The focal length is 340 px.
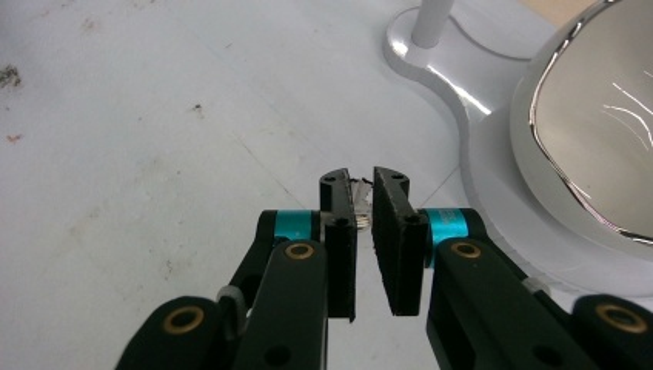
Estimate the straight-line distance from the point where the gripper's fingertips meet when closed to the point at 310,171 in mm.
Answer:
124

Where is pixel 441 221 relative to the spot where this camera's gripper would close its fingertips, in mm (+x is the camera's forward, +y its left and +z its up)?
(-31, -19, -2)

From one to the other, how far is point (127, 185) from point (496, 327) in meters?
0.248

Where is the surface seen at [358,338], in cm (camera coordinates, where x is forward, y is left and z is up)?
(20.3, -1.9, -9.3)

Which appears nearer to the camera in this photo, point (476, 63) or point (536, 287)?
point (536, 287)

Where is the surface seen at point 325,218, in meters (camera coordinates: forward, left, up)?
(0.084, 0.000, -0.008)

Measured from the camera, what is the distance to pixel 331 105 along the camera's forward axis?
24.8 centimetres

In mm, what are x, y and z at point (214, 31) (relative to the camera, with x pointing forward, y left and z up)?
(269, 90, 123)

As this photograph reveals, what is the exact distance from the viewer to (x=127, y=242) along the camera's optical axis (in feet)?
0.730

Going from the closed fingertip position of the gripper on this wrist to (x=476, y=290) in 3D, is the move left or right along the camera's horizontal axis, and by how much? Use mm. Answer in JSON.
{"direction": "right", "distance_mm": 18}

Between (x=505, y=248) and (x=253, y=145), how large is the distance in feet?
0.595

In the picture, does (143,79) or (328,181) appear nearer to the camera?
(328,181)

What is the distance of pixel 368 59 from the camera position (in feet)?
0.845

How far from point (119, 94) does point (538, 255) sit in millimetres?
313

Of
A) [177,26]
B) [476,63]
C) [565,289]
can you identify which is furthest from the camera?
[177,26]

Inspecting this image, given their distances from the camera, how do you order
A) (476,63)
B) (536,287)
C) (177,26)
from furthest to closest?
(177,26), (476,63), (536,287)

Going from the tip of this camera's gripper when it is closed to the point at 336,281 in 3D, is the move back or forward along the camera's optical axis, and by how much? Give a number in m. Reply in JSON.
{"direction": "back", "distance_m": 0.033}

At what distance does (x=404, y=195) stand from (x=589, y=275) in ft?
0.595

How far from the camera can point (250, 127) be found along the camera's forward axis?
244mm

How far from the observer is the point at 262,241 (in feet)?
0.271

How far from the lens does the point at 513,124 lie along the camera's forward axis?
0.186 meters

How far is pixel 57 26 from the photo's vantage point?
27.6 centimetres

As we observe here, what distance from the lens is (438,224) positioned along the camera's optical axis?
0.081m

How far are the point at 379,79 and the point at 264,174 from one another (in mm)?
112

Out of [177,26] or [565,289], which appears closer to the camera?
[565,289]

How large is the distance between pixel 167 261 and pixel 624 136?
306 millimetres

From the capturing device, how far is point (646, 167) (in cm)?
20.7
